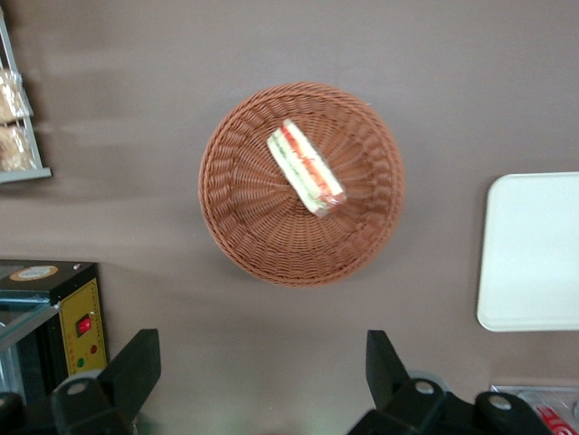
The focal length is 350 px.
Between the sandwich @ column 306, row 168 and the spot at pixel column 123, row 170, the greater distance from the camera belongs to the spot at pixel column 123, row 170.
A string stretched from the sandwich @ column 306, row 168 to the basket @ column 244, row 207 would measure 5.8in.
As the crow flies, the tray @ column 534, row 255 to the spot at pixel column 362, row 286 is 11.1in.
The depth of the spot at pixel column 183, row 188 is 22.1in.
The spot at pixel column 523, row 341 is farther from the camera than the spot at pixel column 415, row 82 by 3.7in.
Taking depth into account, the spot at pixel column 123, row 170 and the spot at pixel column 523, row 341 are 28.8in apart.
Straight-line distance, the spot at pixel column 183, row 188 to the spot at pixel column 242, row 153: 4.5in.
The z-distance from the camera to the basket @ column 244, row 207 is 21.8in.
